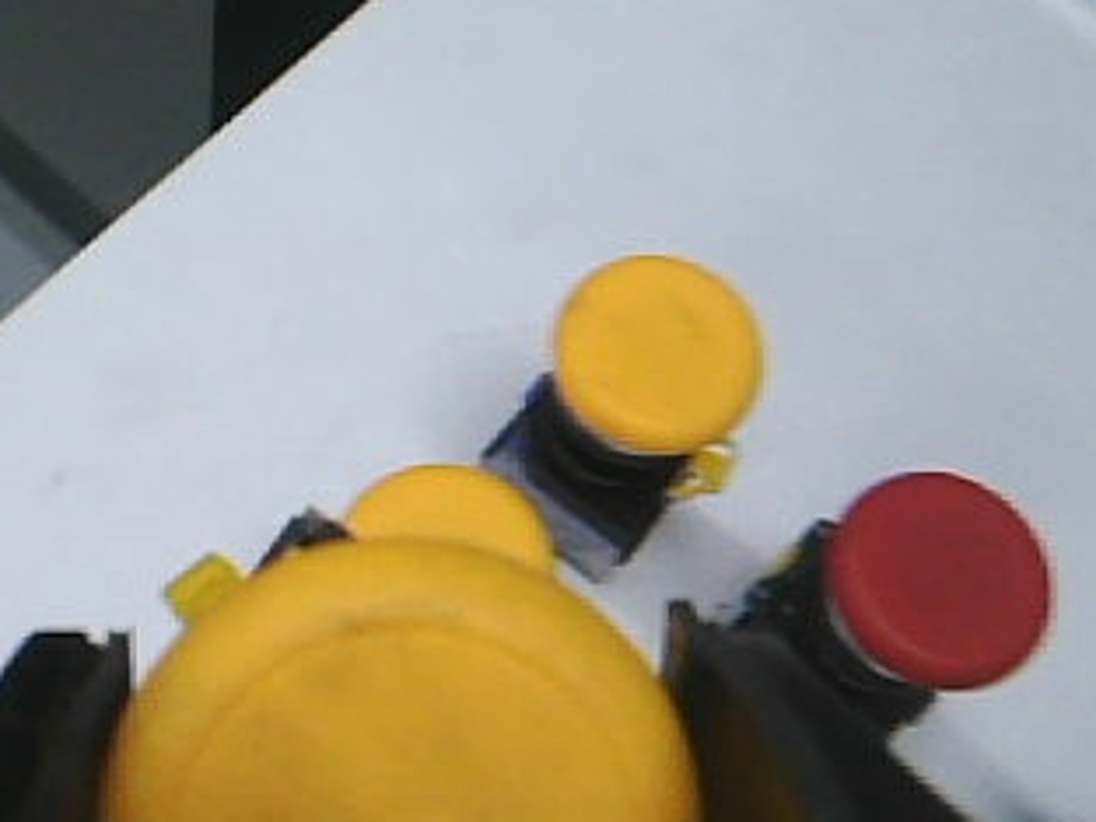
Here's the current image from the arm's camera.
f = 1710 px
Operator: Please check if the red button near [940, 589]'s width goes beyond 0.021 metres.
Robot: yes
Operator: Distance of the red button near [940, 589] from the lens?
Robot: approximately 285 millimetres
